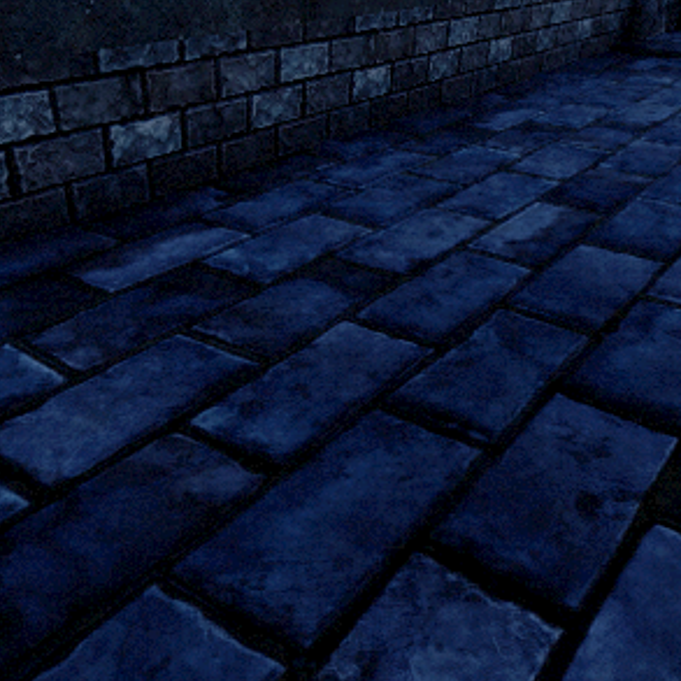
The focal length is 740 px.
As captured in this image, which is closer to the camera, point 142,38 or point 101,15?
point 101,15

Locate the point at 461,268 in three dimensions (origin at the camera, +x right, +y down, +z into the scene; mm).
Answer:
(356, -205, 2318)

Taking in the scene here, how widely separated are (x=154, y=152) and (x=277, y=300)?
1.00 meters

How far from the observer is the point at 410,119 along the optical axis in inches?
163

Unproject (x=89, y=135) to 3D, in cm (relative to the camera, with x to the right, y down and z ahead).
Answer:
(-83, -66, 248)

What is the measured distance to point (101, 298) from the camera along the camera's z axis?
6.80ft

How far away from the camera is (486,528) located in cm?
127

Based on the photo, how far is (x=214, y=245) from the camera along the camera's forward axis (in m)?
2.43

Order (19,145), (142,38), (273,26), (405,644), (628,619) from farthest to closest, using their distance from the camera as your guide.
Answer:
1. (273,26)
2. (142,38)
3. (19,145)
4. (628,619)
5. (405,644)

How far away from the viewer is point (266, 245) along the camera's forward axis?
2.40 m

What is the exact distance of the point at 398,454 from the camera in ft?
4.70

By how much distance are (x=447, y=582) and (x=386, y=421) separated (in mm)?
448

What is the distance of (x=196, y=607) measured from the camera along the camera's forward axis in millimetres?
1054

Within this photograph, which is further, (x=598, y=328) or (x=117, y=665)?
(x=598, y=328)

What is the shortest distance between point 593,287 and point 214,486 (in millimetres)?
1367

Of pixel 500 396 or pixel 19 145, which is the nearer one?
pixel 500 396

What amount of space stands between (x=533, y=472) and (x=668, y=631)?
0.39m

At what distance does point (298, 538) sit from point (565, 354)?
935 mm

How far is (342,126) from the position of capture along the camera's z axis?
3715 mm

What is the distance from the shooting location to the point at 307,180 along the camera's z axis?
3.08 m

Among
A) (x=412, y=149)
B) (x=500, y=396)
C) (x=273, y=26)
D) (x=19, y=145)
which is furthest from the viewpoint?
(x=412, y=149)

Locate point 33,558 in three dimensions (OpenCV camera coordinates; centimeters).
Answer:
(-51, 36, 116)

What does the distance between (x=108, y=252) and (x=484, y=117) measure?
2650 millimetres
